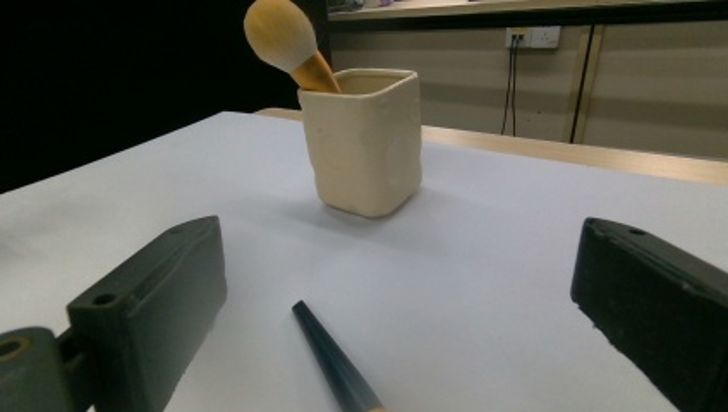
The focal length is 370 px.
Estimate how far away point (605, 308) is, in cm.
7.6
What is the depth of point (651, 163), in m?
0.39
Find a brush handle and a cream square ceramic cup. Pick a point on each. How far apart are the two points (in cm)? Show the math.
Brush handle: pixel (354, 395), depth ≈ 17.2 cm
Cream square ceramic cup: pixel (363, 124), depth ≈ 27.1 cm
Offset in the image plane ≈ 14.7 cm
Depth offset = 27.1 − 17.2 = 9.9 cm
Straight-line distance = √(offset in the image plane² + depth offset²) = √(14.7² + 9.9²) = 17.7 cm
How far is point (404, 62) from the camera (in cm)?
153.9
